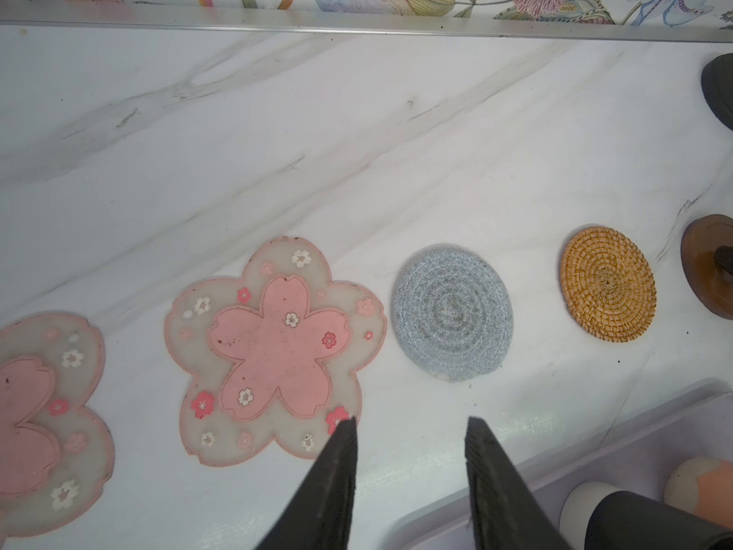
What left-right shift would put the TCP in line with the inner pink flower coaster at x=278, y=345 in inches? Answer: 3.9in to the left
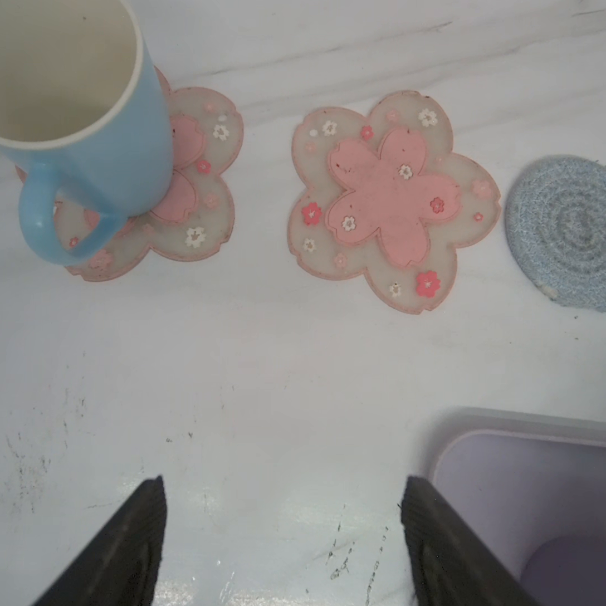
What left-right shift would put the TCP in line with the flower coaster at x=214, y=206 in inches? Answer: 2.0in to the left
